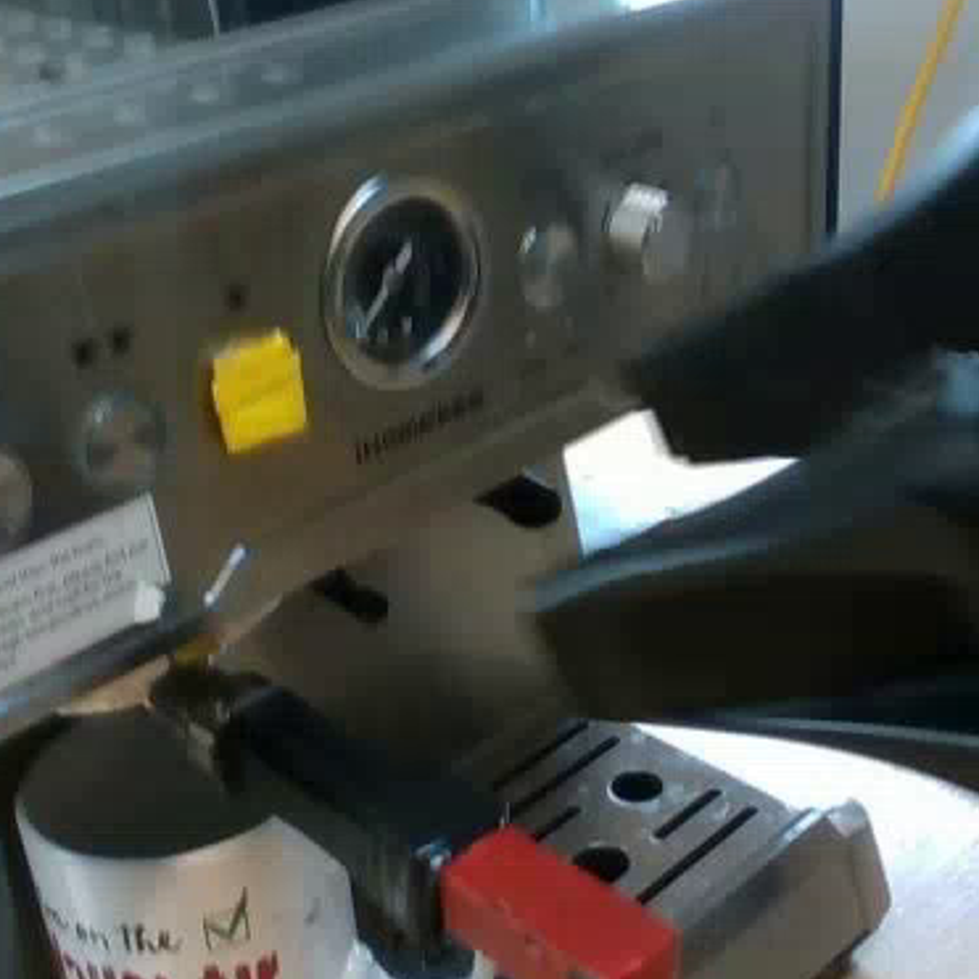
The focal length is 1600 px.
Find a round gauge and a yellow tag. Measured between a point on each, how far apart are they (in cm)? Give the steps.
Round gauge: pixel (405, 249), depth ~ 34.3 cm
Yellow tag: pixel (259, 370), depth ~ 32.1 cm
Offset in the image plane ~ 4.0 cm
Depth offset = 34.3 - 32.1 = 2.2 cm
Distance = sqrt(offset in the image plane**2 + depth offset**2) = sqrt(4.0**2 + 2.2**2) = 4.6 cm
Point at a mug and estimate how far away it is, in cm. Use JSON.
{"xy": [217, 977], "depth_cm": 41.1}
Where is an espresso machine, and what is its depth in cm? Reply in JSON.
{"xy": [164, 283], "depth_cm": 30.4}
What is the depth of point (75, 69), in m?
0.356
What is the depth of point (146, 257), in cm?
29.9
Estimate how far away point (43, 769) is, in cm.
42.8
